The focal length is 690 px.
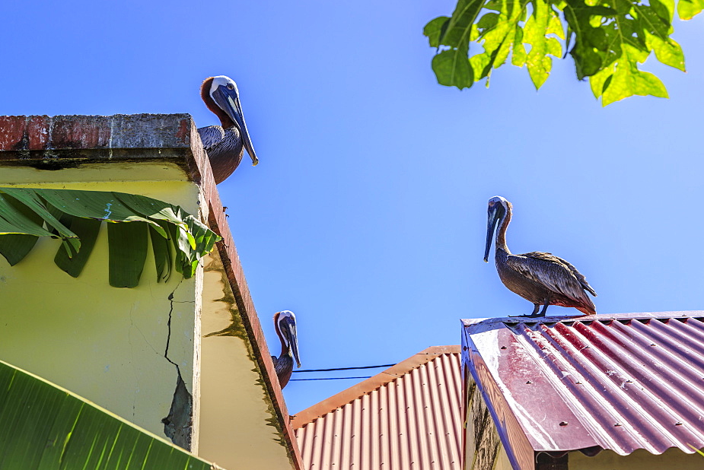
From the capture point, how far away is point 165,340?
9.43ft

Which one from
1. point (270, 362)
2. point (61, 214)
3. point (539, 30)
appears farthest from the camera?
point (270, 362)

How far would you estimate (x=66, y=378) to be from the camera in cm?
287

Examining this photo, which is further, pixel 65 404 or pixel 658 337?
pixel 658 337

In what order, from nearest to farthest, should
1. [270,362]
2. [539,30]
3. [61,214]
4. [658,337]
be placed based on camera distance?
[539,30]
[61,214]
[270,362]
[658,337]

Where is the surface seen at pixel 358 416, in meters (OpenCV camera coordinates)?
(0.08, 2.34, 8.97)

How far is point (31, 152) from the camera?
3.04 metres

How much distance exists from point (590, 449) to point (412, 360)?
714 cm

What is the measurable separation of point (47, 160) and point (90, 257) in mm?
482

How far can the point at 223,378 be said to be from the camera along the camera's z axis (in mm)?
4564

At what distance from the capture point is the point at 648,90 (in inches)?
68.9

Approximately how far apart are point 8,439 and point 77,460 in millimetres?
213

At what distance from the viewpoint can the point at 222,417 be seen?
16.6 feet

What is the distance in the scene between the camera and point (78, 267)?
9.63ft

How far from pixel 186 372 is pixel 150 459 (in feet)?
3.15

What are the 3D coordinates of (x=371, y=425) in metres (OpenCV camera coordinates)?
(0.24, 2.34, 8.55)

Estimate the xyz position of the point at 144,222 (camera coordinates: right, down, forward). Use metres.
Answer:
(-0.83, -0.05, 2.78)

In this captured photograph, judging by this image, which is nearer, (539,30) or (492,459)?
(539,30)

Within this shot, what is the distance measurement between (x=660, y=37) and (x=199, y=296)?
209 cm

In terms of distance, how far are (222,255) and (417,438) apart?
5.16 m

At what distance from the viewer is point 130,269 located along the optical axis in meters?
2.88

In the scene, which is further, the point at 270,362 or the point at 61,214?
the point at 270,362

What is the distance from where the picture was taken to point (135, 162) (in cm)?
306
